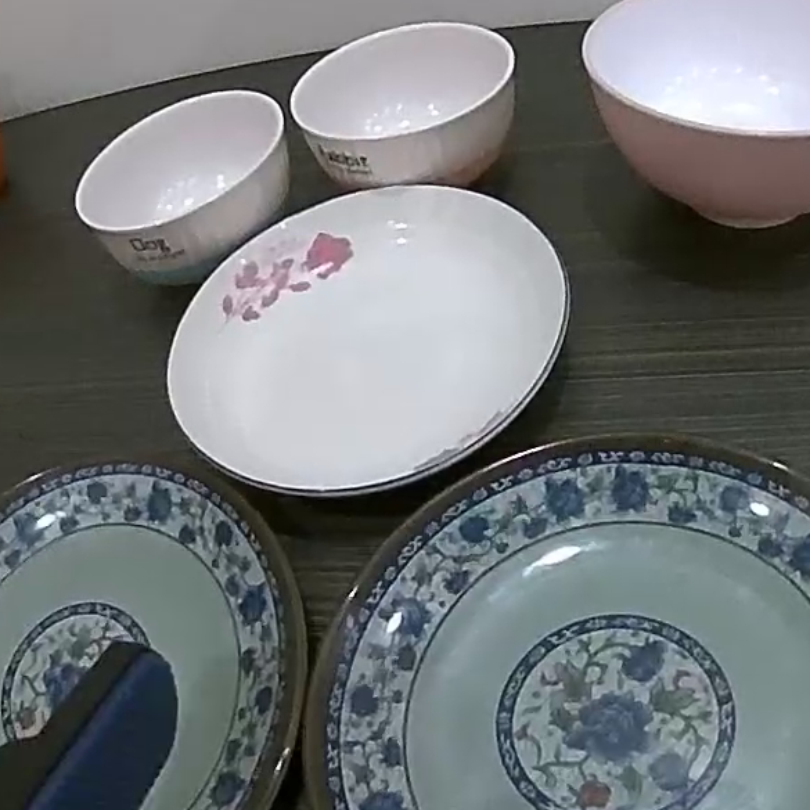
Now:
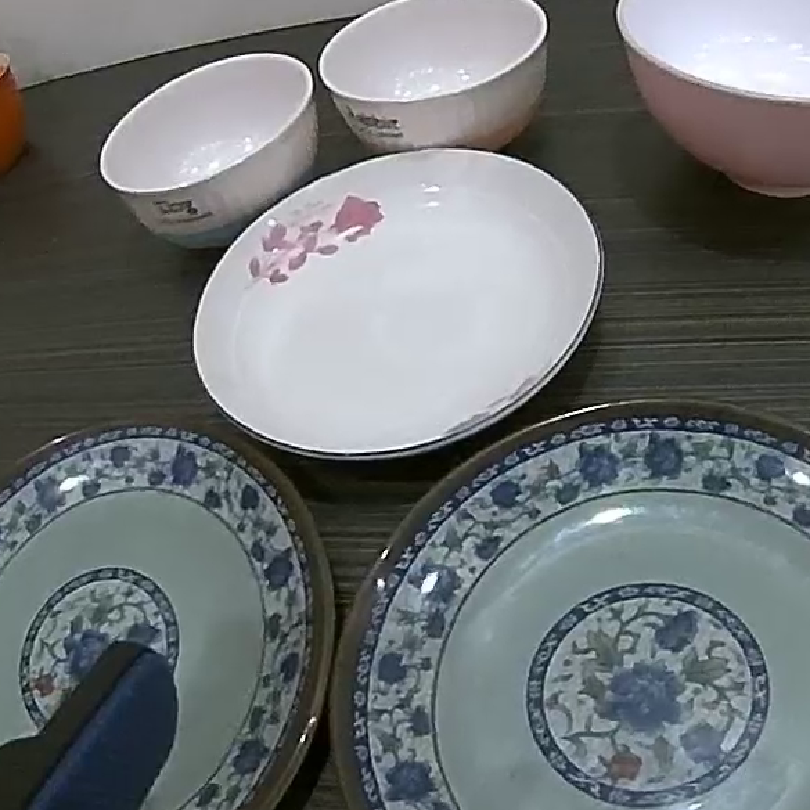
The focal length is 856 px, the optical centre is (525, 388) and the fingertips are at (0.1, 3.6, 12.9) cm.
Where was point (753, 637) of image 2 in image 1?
[719, 667]
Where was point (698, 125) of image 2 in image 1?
[664, 159]
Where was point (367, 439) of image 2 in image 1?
[338, 475]
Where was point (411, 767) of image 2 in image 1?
[384, 798]
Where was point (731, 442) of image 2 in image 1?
[696, 474]
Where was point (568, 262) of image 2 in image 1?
[534, 297]
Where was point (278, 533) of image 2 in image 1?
[251, 568]
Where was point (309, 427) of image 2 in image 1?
[281, 463]
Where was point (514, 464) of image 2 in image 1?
[482, 499]
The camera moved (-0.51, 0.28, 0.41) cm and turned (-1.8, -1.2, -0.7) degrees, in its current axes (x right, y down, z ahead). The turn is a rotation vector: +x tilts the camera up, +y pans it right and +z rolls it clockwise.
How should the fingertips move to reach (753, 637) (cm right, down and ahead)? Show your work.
In image 1: (719, 667)
Lens distortion: too large to triangulate
Depth: about 24.7 cm
Right of the camera: about 7.0 cm
Down from the camera: about 7.6 cm
From the fingertips = (right, down, depth) - fingertips = (7.0, 7.6, 24.7) - (0.1, 3.6, 12.9) = (6.9, 4.0, 11.8) cm
Would the fingertips close on that exact spot? no
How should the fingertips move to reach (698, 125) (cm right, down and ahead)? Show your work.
In image 1: (664, 159)
Lens distortion: too large to triangulate
Depth: about 33.0 cm
Right of the camera: about 7.0 cm
Down from the camera: about -10.7 cm
From the fingertips = (right, down, depth) - fingertips = (7.0, -10.7, 33.0) - (0.1, 3.6, 12.9) = (6.9, -14.3, 20.1) cm
Would the fingertips close on that exact spot? no
